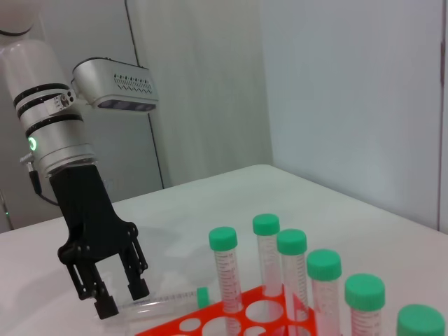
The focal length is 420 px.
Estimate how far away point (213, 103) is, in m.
1.407
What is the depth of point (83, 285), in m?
0.392
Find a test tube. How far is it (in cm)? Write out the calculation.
Location: (365, 288)
Edges: (348, 304), (383, 304)
Size in the image = 383 − 348 = 35 px
Real size ≈ 1.8 cm
Depth = focal length × real size / size in the image = 420 × 1.8 / 35 = 21.6 cm
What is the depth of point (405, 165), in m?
0.575
